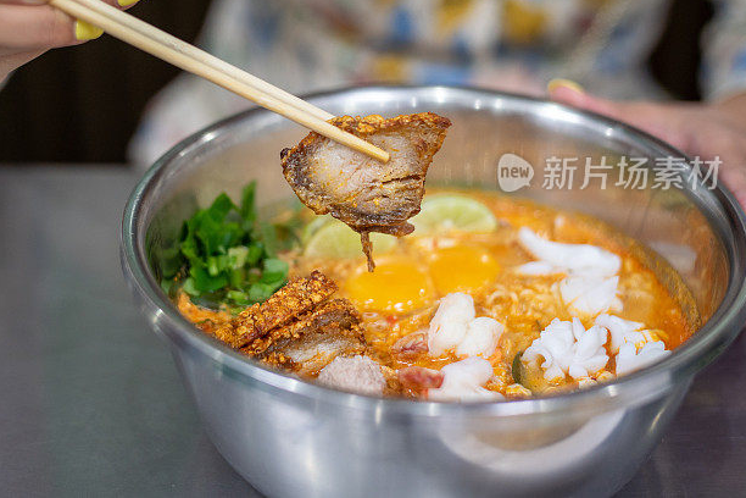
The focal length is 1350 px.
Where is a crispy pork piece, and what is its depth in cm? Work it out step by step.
Pixel: (366, 175)
Endpoints: (294, 192), (441, 144)
Apparent size = sqrt((441 - 294)^2 + (192 - 144)^2) = 155 px
True size: about 5.8 cm
Distance = focal length * true size / apparent size = 1350 * 5.8 / 155 = 50.5 cm
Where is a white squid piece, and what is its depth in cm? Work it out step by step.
Pixel: (577, 271)
Endpoints: (518, 237), (622, 303)
Apparent size = sqrt((622 - 518)^2 + (303 - 237)^2) = 123 px
True size: about 5.0 cm
Distance = focal length * true size / apparent size = 1350 * 5.0 / 123 = 54.9 cm
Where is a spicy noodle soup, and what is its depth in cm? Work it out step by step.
Pixel: (466, 303)
Endpoints: (184, 314), (689, 299)
Apparent size = sqrt((689 - 184)^2 + (314 - 299)^2) = 505 px
True size: about 19.7 cm
Distance = focal length * true size / apparent size = 1350 * 19.7 / 505 = 52.7 cm
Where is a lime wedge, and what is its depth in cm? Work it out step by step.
Pixel: (339, 241)
Endpoints: (305, 238), (394, 244)
Apparent size = sqrt((394 - 305)^2 + (244 - 238)^2) = 89 px
True size: about 3.8 cm
Distance = focal length * true size / apparent size = 1350 * 3.8 / 89 = 57.6 cm
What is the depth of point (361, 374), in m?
0.46
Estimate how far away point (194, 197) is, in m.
0.55
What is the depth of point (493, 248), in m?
0.58
